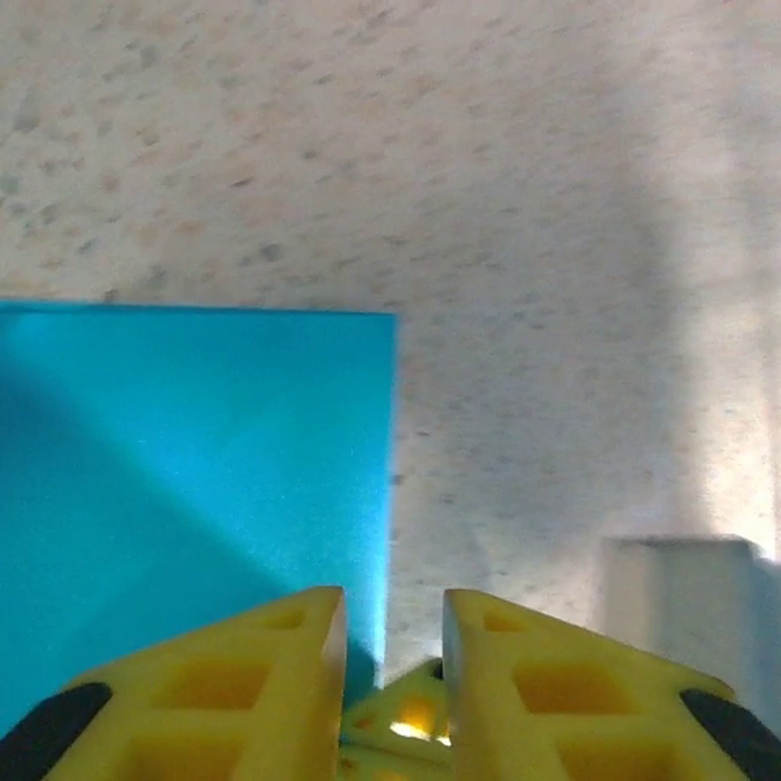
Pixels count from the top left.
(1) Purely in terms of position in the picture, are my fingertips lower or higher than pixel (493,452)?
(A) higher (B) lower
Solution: B
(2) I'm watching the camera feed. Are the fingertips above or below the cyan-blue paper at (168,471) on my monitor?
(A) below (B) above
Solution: A
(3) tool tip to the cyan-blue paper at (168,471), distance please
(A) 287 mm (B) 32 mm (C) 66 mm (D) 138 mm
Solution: C
